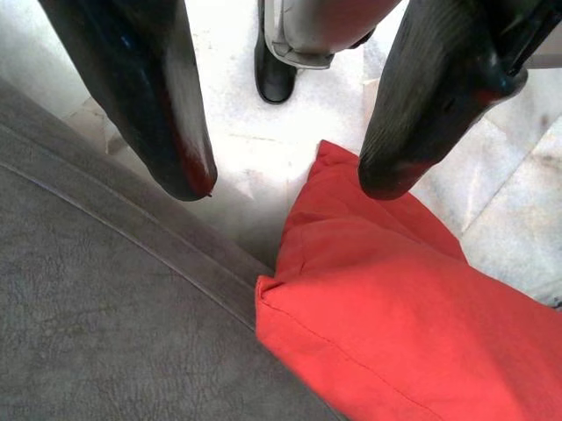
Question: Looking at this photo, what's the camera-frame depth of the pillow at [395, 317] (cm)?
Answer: Roughly 16.9 centimeters from the viewpoint.

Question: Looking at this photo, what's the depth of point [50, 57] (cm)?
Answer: Roughly 58.7 centimeters from the viewpoint.

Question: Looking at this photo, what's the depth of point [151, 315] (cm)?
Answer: Roughly 23.2 centimeters from the viewpoint.

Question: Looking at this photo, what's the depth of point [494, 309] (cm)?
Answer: Roughly 19.9 centimeters from the viewpoint.

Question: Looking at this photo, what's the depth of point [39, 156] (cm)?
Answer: Roughly 26.6 centimeters from the viewpoint.

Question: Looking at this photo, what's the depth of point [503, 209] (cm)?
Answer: Roughly 71.2 centimeters from the viewpoint.

